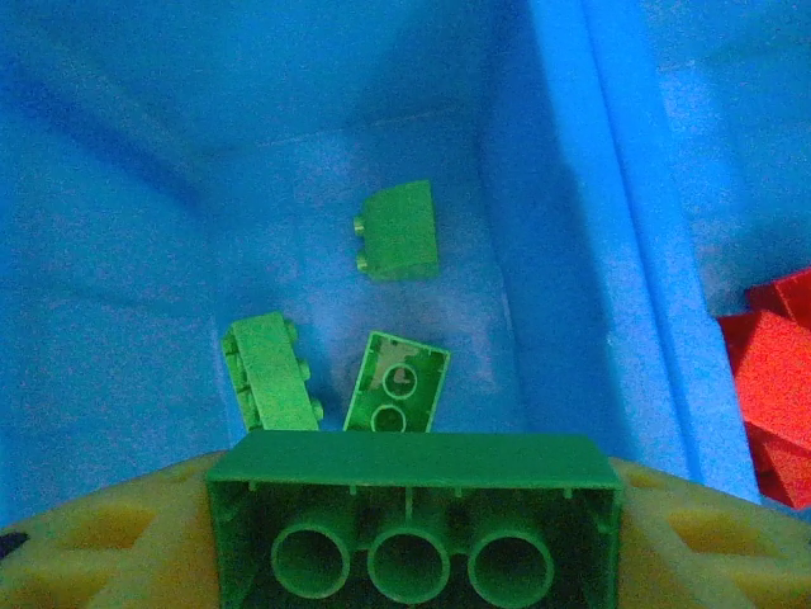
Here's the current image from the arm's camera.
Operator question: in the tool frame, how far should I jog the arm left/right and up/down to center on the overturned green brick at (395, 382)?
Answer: 7 mm to the left, 43 mm down
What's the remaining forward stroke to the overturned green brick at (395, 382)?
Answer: about 91 mm
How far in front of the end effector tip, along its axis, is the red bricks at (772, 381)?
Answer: about 48 mm
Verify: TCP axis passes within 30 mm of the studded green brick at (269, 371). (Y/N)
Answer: N
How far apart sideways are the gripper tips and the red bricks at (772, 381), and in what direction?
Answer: 102 mm to the right
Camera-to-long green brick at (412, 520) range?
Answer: about 77 mm
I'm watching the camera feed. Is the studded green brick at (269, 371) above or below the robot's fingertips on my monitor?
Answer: above
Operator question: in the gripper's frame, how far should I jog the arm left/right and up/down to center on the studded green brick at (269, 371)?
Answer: 51 mm to the left, 29 mm down
